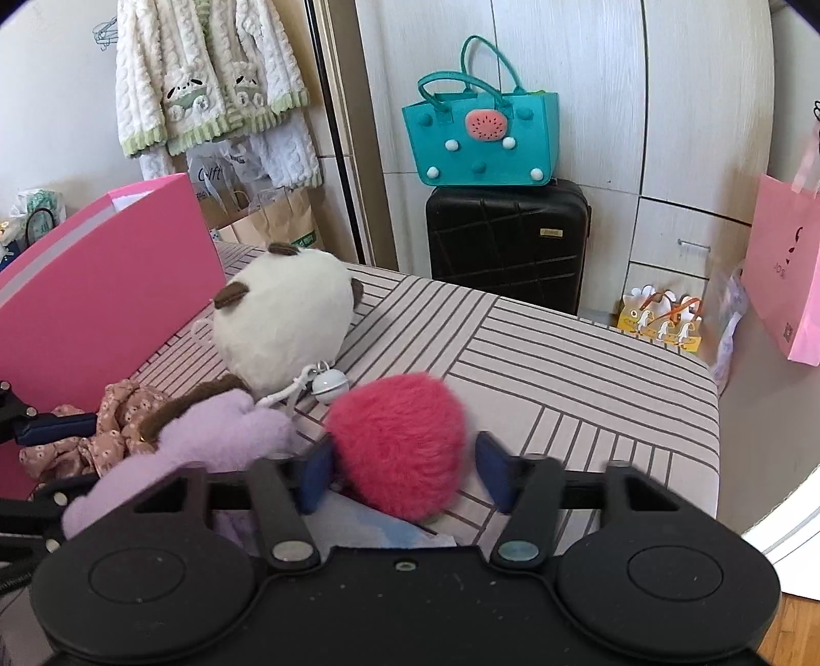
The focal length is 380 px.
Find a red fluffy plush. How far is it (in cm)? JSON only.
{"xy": [400, 446], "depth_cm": 12.9}
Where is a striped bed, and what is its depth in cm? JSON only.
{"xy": [564, 369], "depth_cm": 18.7}
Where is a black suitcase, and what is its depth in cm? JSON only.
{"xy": [508, 246], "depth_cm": 73.2}
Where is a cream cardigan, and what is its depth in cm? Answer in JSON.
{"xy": [205, 72], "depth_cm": 66.9}
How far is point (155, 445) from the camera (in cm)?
15.0
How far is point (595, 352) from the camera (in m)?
0.192
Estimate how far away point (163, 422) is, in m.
0.151
